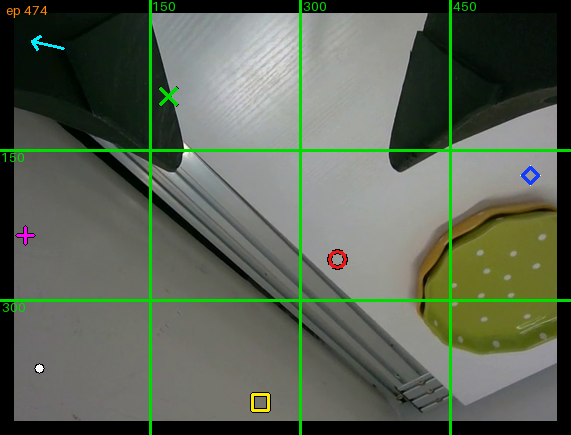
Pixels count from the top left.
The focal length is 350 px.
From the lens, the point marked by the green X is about 5.1 inches away.
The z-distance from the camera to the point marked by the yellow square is 12.7 inches.
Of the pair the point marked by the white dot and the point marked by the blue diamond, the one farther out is the point marked by the blue diamond.
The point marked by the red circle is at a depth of 14.7 inches.
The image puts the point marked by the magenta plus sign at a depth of 9.3 inches.
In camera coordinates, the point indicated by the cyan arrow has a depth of 2.4 inches.
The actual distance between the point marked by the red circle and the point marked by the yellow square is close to 6.3 inches.
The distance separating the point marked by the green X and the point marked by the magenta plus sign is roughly 7.3 inches.
